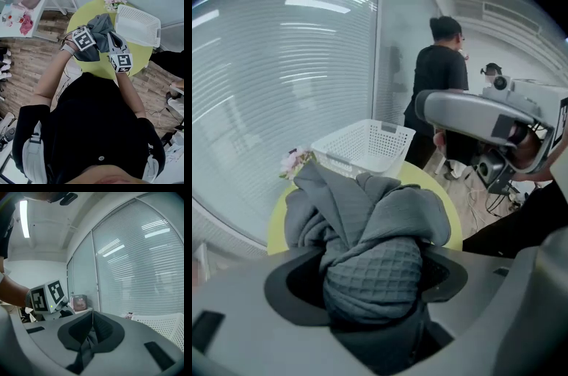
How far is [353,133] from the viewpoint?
473mm

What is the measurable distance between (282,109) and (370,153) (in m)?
0.493

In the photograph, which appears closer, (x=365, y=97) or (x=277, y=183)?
(x=277, y=183)

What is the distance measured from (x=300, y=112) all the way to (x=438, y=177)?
1936 millimetres

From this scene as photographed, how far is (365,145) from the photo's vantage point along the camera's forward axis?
602 mm

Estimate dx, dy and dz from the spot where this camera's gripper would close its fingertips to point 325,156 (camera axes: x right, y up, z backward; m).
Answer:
(-0.163, 0.151, -0.198)

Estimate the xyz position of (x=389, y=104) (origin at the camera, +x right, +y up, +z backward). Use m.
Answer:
(0.091, 0.716, -0.818)

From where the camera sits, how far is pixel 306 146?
480mm

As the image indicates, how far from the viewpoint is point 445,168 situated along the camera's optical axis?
194.4cm

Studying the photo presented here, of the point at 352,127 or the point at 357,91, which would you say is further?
the point at 357,91

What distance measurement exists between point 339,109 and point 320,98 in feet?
0.444

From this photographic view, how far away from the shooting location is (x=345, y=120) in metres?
0.598

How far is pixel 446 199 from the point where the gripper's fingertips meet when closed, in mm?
488

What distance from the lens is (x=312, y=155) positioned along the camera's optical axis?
0.350 m

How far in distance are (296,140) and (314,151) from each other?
0.236 metres

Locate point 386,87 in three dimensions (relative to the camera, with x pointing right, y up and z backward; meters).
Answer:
(0.065, 0.766, -0.682)

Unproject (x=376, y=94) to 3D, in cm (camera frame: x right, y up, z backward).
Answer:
(-1.0, 66.0, -65.4)

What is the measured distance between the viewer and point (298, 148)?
341 millimetres

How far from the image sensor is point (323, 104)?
0.429 meters

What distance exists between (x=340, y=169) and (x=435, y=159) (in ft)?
7.308

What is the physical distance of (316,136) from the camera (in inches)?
19.80

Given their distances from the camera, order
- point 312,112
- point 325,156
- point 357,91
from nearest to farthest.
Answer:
1. point 325,156
2. point 312,112
3. point 357,91

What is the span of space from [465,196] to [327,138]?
2010 millimetres

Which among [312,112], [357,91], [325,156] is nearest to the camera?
[325,156]

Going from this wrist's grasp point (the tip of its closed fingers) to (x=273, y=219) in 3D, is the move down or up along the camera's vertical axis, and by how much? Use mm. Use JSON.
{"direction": "down", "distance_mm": 73}

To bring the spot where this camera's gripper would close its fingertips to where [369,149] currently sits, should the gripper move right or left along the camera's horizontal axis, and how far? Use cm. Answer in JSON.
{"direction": "left", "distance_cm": 5.2}
